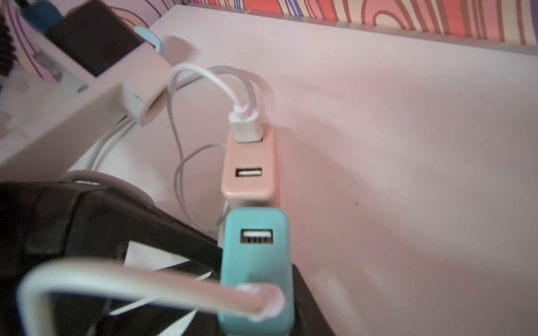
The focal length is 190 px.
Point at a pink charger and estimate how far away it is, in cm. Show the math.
Location: (248, 168)
Opposite edges: (223, 167), (279, 165)
Span in pixels = √((279 − 223)² + (167 − 165)²) = 56 px
Real span ≈ 2.7 cm
Distance from the camera = focal length × real span / span in pixels = 190 × 2.7 / 56 = 9.2 cm
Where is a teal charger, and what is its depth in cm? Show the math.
Location: (255, 261)
Opposite edges: (220, 271), (292, 271)
Span in pixels = 292 − 220 = 72 px
Real span ≈ 2.7 cm
Distance from the camera = focal length × real span / span in pixels = 190 × 2.7 / 72 = 7.1 cm
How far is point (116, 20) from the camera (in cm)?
9.6
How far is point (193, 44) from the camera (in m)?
0.33
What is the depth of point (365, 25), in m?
0.24
